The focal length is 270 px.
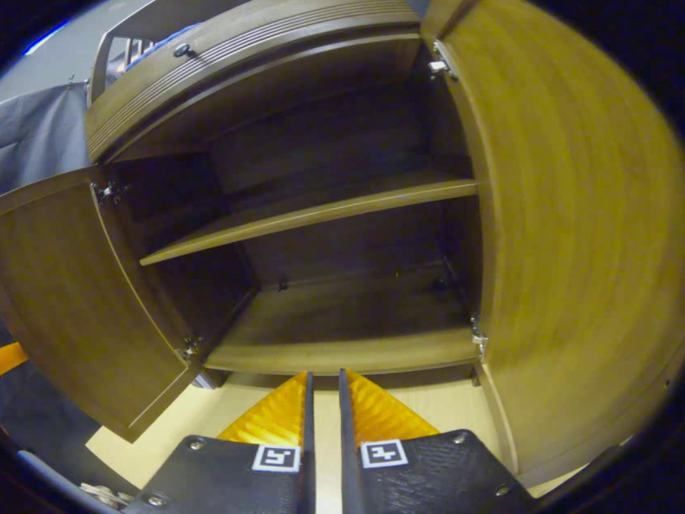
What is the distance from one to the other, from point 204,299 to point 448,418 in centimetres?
57.7

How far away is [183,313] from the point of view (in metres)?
0.458

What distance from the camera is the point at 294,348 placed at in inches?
18.57

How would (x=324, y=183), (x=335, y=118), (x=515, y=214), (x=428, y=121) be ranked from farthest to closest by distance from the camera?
(x=324, y=183) > (x=335, y=118) > (x=428, y=121) > (x=515, y=214)

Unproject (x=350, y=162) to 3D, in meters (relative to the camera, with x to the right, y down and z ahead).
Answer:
(0.021, -0.242, 0.560)

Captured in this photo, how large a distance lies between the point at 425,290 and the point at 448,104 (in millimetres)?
435

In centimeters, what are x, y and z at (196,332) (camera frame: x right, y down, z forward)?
(-31.5, 18.6, 48.2)

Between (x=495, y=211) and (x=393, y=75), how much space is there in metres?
0.367

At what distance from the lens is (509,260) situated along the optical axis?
21.2 cm

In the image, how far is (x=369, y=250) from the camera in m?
0.671

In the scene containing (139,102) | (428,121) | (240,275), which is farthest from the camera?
(240,275)

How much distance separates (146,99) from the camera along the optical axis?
0.219m

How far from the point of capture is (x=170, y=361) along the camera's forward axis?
385 millimetres

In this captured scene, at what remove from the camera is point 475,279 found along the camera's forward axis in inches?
14.54

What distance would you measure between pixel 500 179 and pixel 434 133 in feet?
0.836

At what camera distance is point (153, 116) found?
239 mm

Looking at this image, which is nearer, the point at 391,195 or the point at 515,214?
the point at 515,214

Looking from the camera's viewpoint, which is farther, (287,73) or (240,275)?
(240,275)

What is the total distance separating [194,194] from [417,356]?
0.619m

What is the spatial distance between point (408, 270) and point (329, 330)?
0.947ft

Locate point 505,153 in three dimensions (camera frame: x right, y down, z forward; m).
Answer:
(0.132, -0.094, 0.165)

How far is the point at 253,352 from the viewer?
481mm
